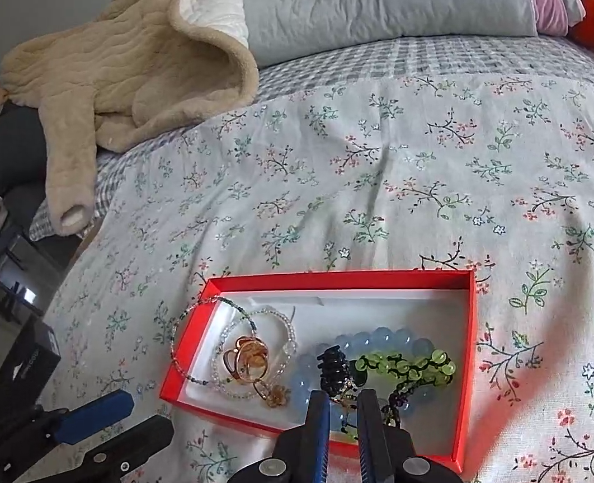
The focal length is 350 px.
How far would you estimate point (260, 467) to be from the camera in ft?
0.234

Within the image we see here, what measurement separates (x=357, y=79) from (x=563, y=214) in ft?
1.070

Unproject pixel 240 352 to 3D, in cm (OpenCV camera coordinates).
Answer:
(-3.4, 6.3, 19.0)

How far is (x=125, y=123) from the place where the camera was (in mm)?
867

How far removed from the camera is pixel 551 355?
0.149 m

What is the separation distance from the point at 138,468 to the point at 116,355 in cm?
13.0

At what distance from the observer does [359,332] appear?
172 millimetres

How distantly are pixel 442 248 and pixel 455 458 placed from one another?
162 millimetres

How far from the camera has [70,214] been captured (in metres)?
0.726

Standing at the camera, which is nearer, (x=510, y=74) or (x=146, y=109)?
(x=510, y=74)

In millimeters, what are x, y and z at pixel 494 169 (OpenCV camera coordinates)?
(184, -77, 289)

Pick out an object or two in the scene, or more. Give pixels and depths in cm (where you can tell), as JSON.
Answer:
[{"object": "blue bead bracelet", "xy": [375, 339]}, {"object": "beige fleece garment", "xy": [130, 69], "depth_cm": 80.5}, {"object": "green bead bracelet", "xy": [410, 366]}, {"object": "black box", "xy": [28, 360]}, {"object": "red box", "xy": [465, 366], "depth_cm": 12.4}]

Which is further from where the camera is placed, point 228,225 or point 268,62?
point 268,62

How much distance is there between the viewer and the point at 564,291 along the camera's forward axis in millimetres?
172

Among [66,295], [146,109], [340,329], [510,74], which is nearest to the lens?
[340,329]

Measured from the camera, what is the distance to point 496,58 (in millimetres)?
385

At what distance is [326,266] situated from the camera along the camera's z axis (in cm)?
27.0

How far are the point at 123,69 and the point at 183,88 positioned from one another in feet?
0.915
